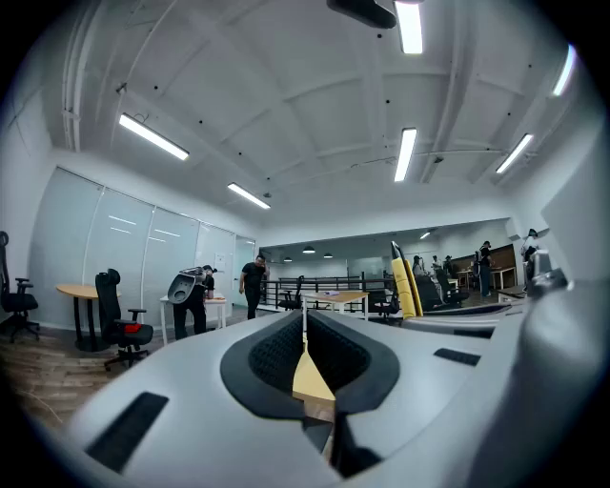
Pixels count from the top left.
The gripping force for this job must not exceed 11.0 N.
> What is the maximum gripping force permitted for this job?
11.0 N
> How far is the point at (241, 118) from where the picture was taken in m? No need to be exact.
1.9 metres
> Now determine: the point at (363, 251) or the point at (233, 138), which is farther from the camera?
the point at (363, 251)
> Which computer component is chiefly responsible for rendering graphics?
The graphics processing unit (GPU)
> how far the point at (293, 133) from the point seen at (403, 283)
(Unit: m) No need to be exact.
3.1 metres
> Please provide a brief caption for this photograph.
Fisheye view of an indoor workspace
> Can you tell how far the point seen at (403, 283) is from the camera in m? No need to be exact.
0.1 metres
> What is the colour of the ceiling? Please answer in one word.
White
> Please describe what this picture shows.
A wide-angle view shows a bright room with people, tables and office chairs, behind a pale surface in the foreground with black padded parts and a pointed yellow piece.
